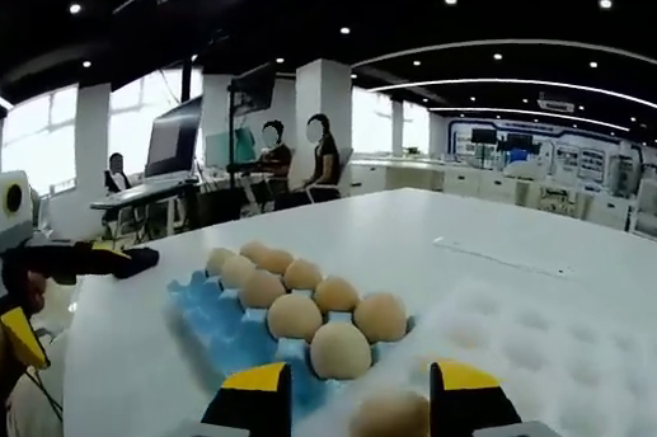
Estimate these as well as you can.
i wonder if the brown egg near (334, 294) is wider than 10 millimeters Yes.
How far would I have to move to get from the blue egg tray near (226, 334) to the brown egg near (334, 294) in a straight line? Around 95 millimeters.
